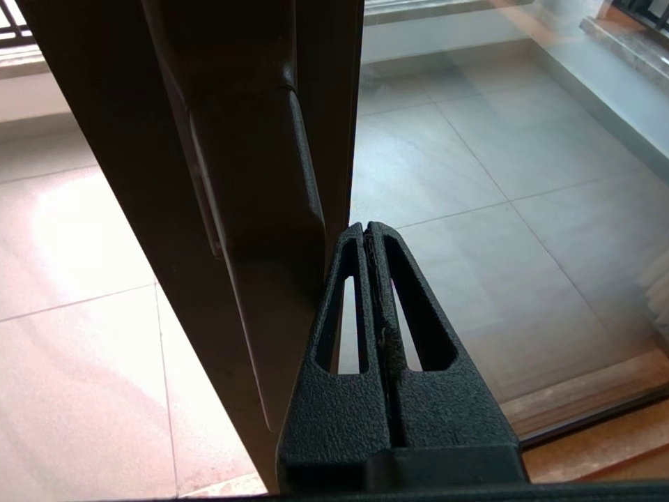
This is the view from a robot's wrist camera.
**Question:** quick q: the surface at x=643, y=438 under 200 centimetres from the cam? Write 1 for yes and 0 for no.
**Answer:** 1

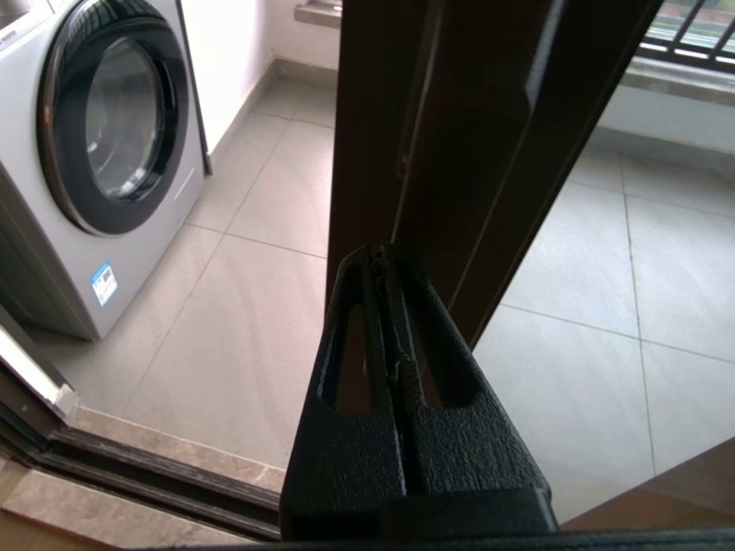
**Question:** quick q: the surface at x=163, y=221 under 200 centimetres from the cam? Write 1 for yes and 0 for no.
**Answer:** 1

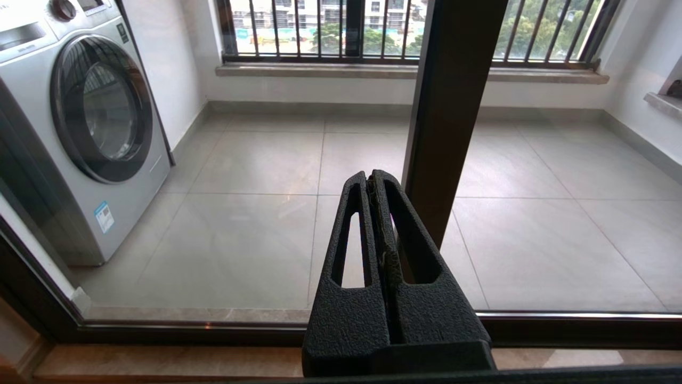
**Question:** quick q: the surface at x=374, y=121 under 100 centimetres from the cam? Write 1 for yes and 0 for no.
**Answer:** 0

